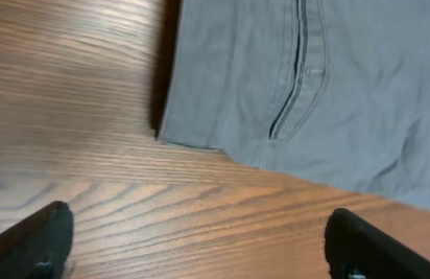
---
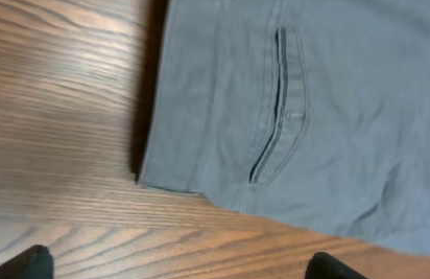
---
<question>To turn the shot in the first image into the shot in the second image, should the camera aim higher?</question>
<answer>Yes.</answer>
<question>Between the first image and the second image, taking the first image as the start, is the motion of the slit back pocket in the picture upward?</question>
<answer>No.</answer>
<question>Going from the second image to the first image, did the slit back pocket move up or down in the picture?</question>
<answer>Up.</answer>
